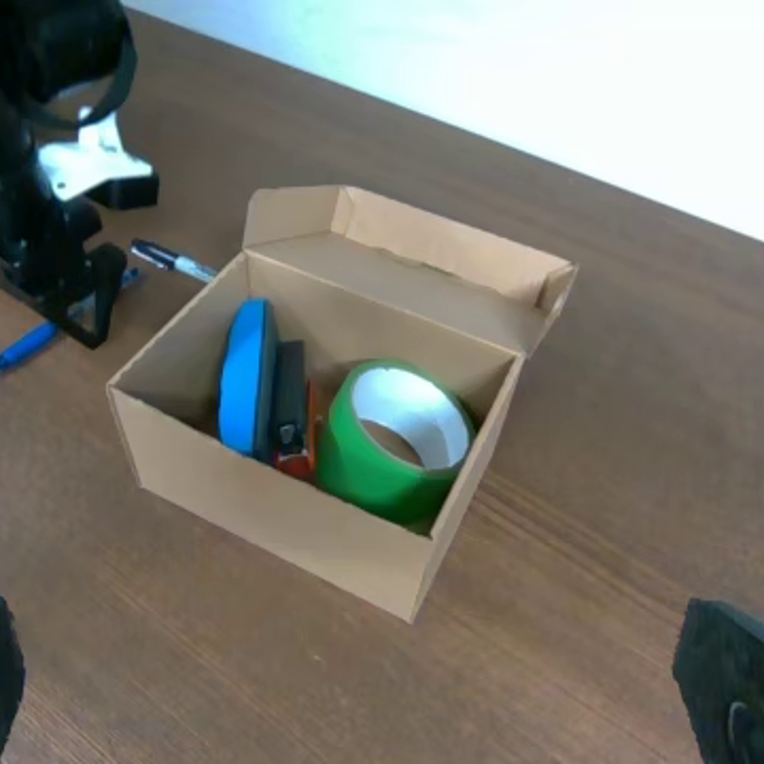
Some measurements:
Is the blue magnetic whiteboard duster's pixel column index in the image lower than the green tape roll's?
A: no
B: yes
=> B
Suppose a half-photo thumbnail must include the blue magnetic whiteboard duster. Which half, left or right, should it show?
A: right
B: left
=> B
